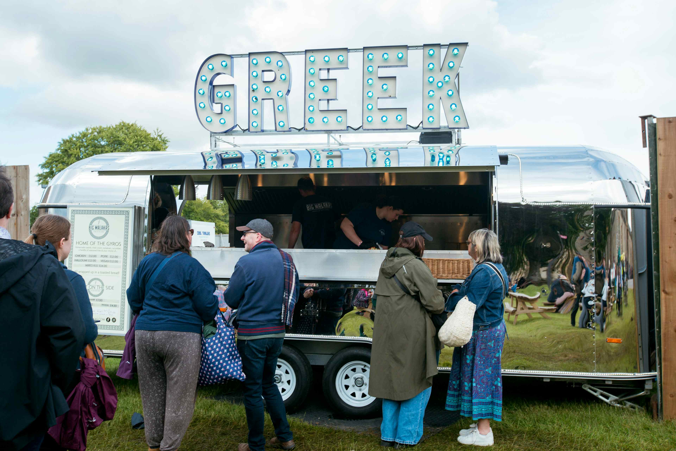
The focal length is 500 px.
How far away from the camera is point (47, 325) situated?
5.78 feet

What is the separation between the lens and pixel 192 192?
591cm

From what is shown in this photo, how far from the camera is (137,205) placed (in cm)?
503

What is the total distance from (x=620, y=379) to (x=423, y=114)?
3593 millimetres

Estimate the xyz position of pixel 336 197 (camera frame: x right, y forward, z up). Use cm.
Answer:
(-3, 733, 40)

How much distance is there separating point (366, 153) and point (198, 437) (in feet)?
9.05

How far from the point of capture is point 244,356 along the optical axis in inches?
139

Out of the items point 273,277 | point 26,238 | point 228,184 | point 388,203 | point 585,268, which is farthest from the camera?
point 228,184

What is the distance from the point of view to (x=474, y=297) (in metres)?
3.73

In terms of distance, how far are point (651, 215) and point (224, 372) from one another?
3.79m

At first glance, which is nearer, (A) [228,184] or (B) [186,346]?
(B) [186,346]

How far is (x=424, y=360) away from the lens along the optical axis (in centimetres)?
375

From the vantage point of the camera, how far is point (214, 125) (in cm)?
648

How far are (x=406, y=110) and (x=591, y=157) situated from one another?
2430 mm

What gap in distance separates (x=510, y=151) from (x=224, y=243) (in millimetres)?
12148

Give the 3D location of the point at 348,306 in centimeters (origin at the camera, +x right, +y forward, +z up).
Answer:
(10, 469, -76)

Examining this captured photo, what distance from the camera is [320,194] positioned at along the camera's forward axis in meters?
7.20

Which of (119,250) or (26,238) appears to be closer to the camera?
(26,238)

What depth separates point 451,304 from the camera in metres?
4.05

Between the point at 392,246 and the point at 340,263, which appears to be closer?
the point at 340,263

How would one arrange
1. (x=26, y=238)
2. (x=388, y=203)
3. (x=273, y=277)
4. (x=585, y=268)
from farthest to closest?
(x=388, y=203) > (x=585, y=268) > (x=273, y=277) > (x=26, y=238)

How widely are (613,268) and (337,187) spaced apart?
3827 mm

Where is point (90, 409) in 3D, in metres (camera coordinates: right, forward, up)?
(-1.23, 2.49, -0.91)
